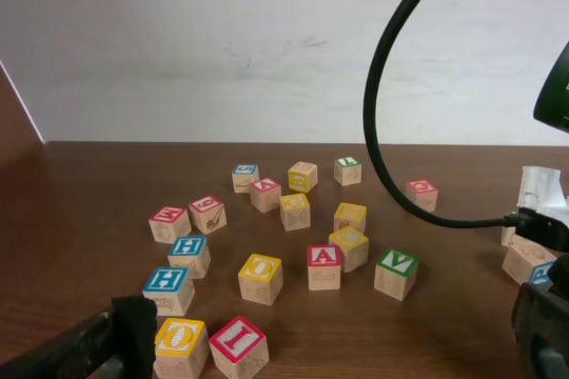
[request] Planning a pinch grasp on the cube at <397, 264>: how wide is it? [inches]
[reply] 1.6
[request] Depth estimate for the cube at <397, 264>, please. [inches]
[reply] 12.1
